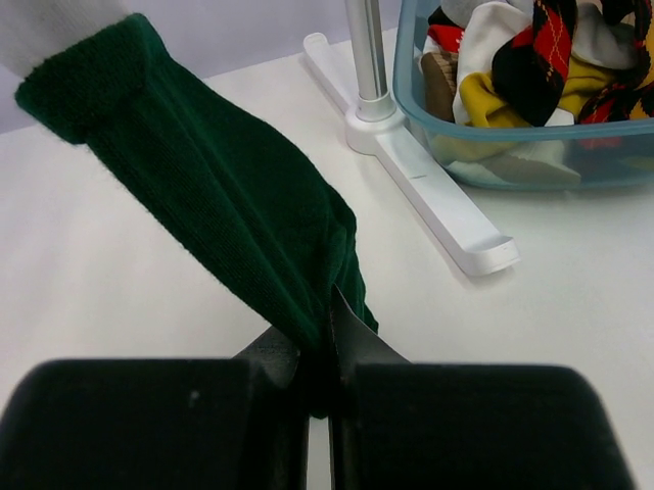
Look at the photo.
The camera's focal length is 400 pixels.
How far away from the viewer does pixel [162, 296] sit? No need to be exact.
~0.30 metres
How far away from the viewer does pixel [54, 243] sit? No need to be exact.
~0.35 metres
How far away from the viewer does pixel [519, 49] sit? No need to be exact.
~0.27 metres
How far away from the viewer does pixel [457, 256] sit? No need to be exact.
~0.26 metres
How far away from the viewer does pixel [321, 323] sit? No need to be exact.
~0.10 metres
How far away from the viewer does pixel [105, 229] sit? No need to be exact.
~0.35 metres
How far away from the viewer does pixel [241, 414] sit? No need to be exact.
~0.03 metres
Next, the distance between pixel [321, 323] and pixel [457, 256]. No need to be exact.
~0.18 metres
